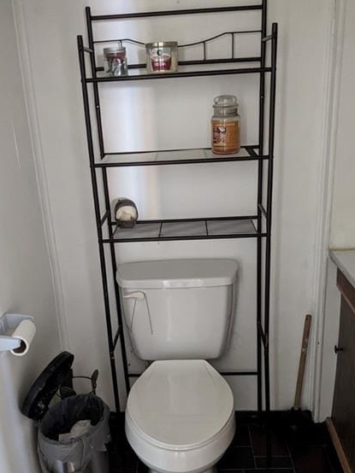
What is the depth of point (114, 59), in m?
1.788
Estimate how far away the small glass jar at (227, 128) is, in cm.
182.3
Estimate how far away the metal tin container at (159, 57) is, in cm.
175.0
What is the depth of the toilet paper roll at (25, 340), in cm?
158.5
